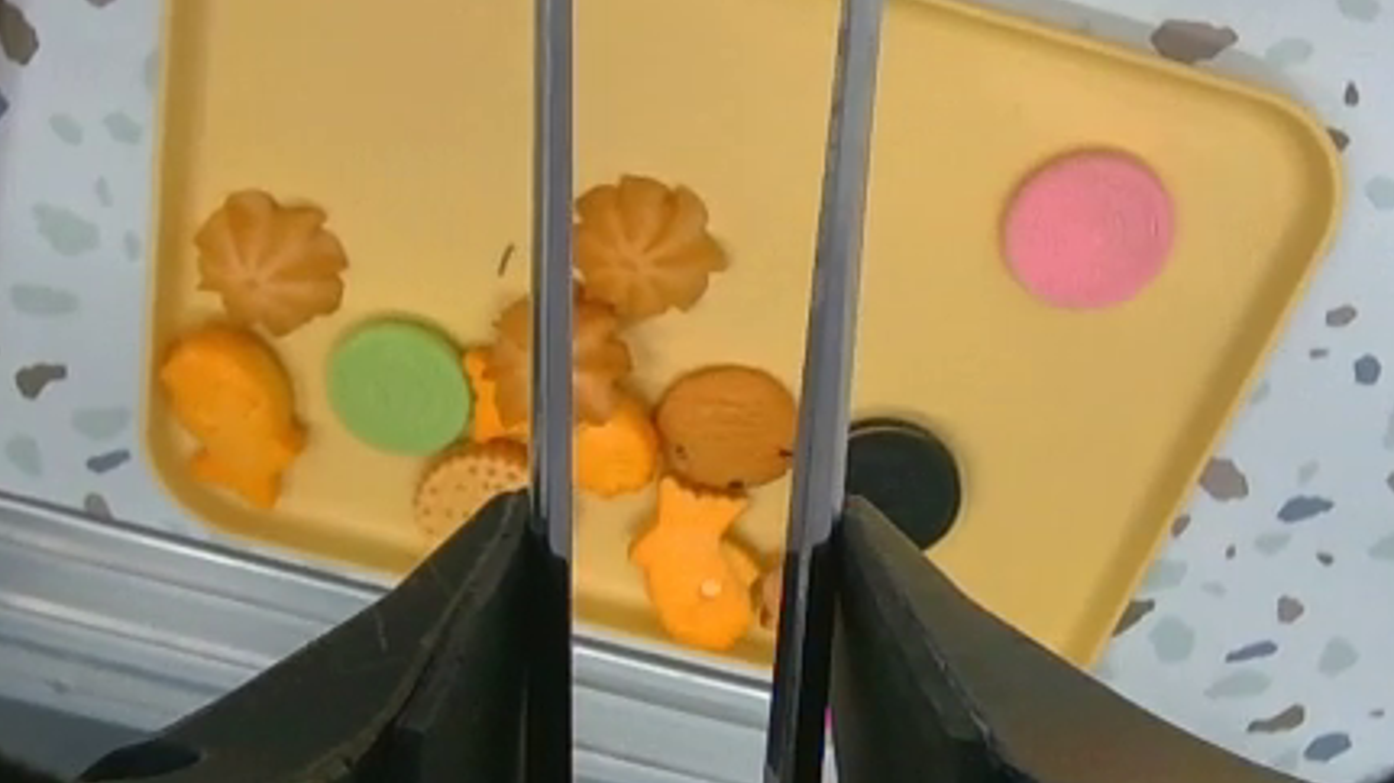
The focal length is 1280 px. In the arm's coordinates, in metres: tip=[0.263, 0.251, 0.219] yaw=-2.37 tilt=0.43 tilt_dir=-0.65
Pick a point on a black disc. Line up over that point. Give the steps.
Black disc: at (903, 474)
Where the gripper would land: (747, 101)
Gap right in the picture: about 0.048 m
Gap up in the picture: about -0.108 m
Picture right, in the arm's axes = (cos(yaw), sin(yaw)) = (cos(-2.37), sin(-2.37)) = (-0.717, -0.697)
Picture up, in the arm's axes = (-sin(yaw), cos(yaw)) = (0.697, -0.717)
Move = gap right * picture right + gap up * picture up = 0.048 * (-0.717, -0.697) + (-0.108) * (0.697, -0.717) = (-0.110, 0.044) m
Target = tip + move = (0.263, 0.251) + (-0.110, 0.044) = (0.153, 0.295) m
Length of the move = sqrt((-0.110)^2 + 0.044^2) = 0.118 m
Lined up before moving (within 0.02 m)? 0.118 >= 0.02, so no
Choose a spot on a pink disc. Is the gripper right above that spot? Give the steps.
Pink disc: at (1091, 221)
Where the gripper would land: (747, 101)
Gap right in the picture: about 0.092 m
Gap up in the picture: about -0.030 m
Picture right, in the arm's axes = (cos(yaw), sin(yaw)) = (cos(-2.37), sin(-2.37)) = (-0.717, -0.697)
Picture up, in the arm's axes = (-sin(yaw), cos(yaw)) = (0.697, -0.717)
Move = gap right * picture right + gap up * picture up = 0.092 * (-0.717, -0.697) + (-0.030) * (0.697, -0.717) = (-0.087, -0.043) m
Target = tip + move = (0.263, 0.251) + (-0.087, -0.043) = (0.176, 0.208) m
Length of the move = sqrt((-0.087)^2 + (-0.043)^2) = 0.097 m
Lined up (within 0.02 m)? 0.097 >= 0.02, so no
